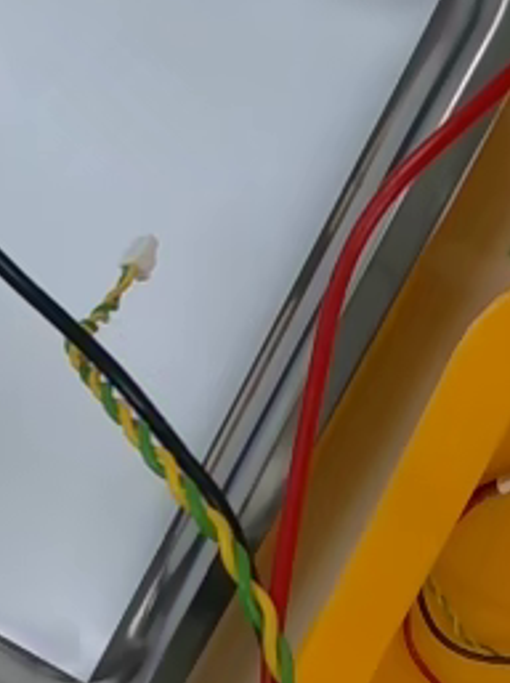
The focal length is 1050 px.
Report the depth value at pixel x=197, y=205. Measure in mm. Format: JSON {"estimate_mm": 276}
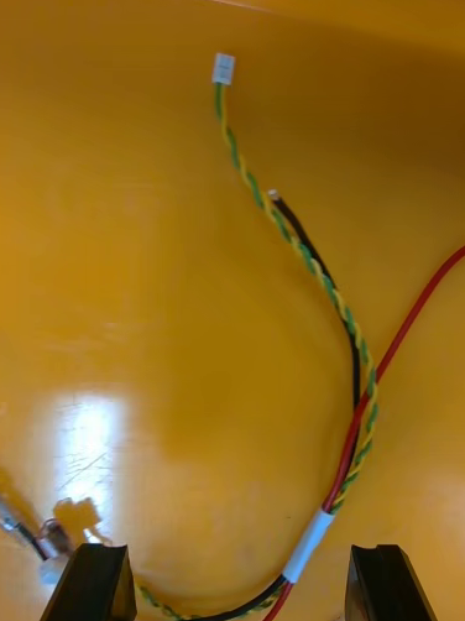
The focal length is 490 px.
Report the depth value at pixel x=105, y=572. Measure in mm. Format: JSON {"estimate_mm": 92}
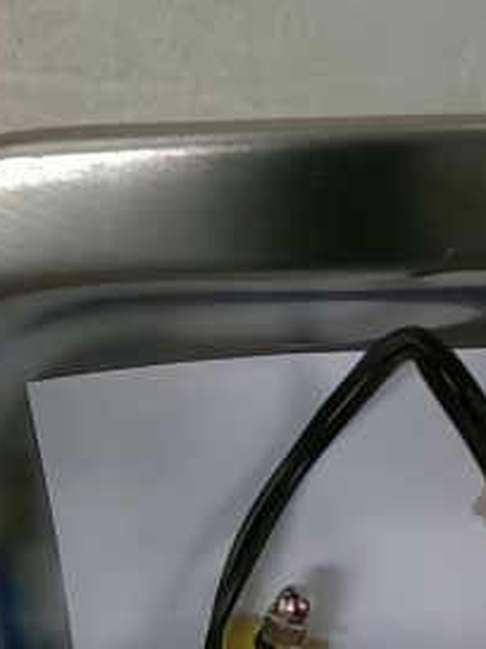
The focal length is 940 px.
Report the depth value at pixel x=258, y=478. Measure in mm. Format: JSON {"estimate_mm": 109}
